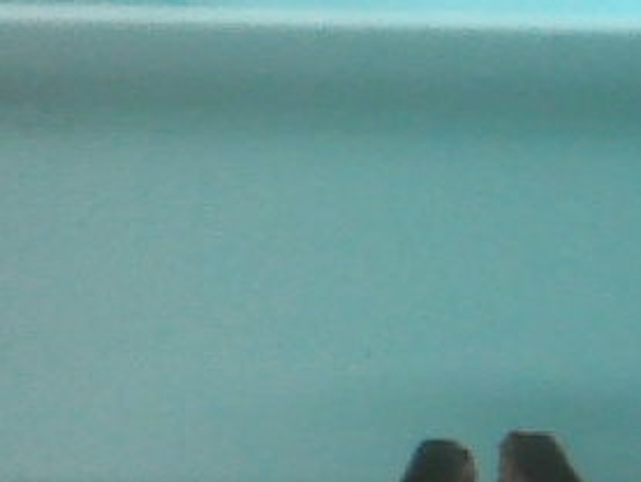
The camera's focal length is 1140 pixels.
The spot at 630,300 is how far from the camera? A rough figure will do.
19 centimetres
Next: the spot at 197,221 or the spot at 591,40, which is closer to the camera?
the spot at 591,40
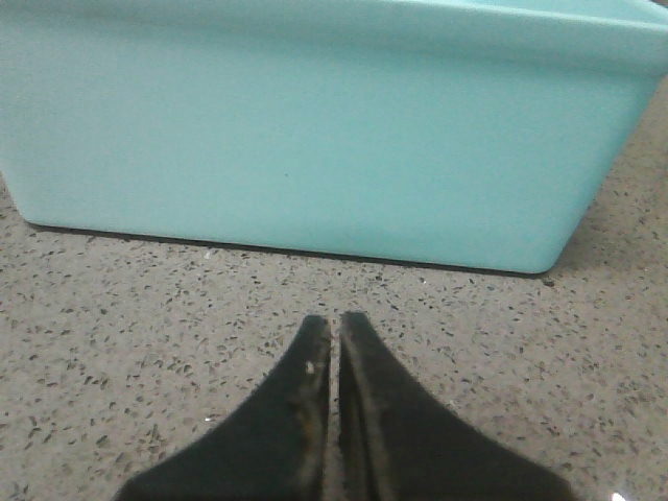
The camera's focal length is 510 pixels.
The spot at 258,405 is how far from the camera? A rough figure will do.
7 centimetres
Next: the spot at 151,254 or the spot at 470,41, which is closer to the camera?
the spot at 470,41
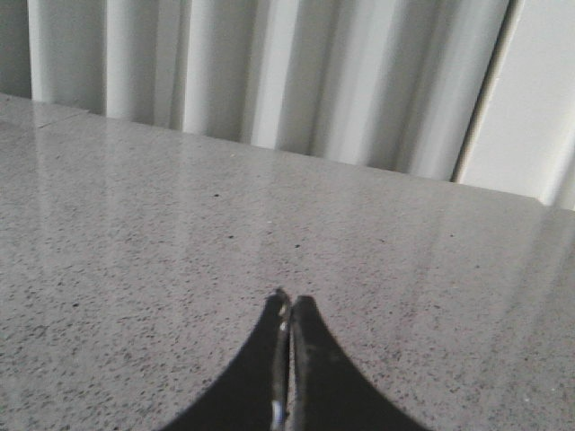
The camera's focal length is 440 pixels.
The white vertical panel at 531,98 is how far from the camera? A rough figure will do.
59 centimetres
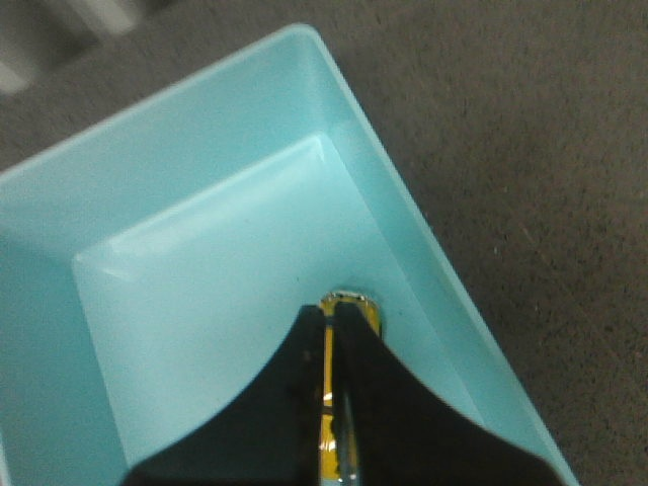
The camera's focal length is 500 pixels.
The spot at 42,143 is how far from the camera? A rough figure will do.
39 centimetres
